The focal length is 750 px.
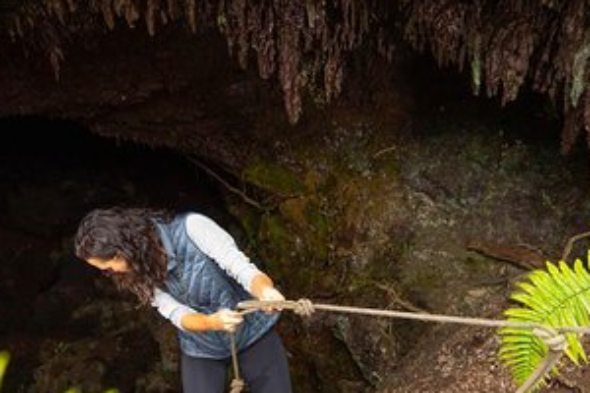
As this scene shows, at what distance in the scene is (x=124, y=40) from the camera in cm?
617

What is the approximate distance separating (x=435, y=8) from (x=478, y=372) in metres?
2.61

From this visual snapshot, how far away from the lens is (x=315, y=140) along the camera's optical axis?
687cm

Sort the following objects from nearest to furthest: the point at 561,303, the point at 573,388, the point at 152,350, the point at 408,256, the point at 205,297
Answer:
the point at 561,303, the point at 205,297, the point at 573,388, the point at 408,256, the point at 152,350

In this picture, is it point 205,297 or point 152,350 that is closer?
point 205,297

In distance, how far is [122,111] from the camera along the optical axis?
7.01m

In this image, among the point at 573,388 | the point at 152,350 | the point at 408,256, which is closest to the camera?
the point at 573,388

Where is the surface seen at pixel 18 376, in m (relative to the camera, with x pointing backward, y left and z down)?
(-7.95, 2.77, 1.83)

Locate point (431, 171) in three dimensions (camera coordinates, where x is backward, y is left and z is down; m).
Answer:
(-6.62, -1.23, -0.22)

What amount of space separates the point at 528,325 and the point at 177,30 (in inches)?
177

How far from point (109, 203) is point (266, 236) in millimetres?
2633

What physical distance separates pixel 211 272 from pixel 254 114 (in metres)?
3.31

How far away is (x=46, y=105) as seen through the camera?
6.82 metres

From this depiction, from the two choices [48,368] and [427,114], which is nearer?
[427,114]

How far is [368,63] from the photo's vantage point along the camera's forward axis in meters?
6.06

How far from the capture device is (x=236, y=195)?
7693mm

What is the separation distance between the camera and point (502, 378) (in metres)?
5.21

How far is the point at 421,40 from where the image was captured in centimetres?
538

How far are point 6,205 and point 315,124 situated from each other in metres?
4.39

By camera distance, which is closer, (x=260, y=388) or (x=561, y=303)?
(x=561, y=303)

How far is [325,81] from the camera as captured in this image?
550cm

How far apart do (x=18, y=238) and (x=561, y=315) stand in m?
7.56

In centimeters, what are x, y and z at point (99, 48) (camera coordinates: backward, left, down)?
(-623, 154, -118)
